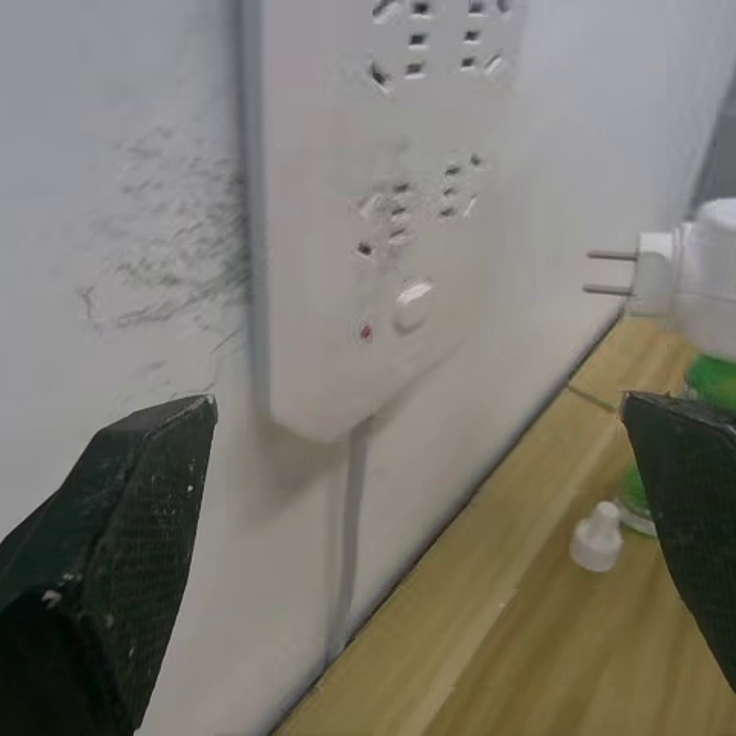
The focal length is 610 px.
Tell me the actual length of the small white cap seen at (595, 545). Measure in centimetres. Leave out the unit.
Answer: 4.0
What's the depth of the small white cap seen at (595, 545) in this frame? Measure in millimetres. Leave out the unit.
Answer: 351
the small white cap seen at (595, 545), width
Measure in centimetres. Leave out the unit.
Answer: 2.6
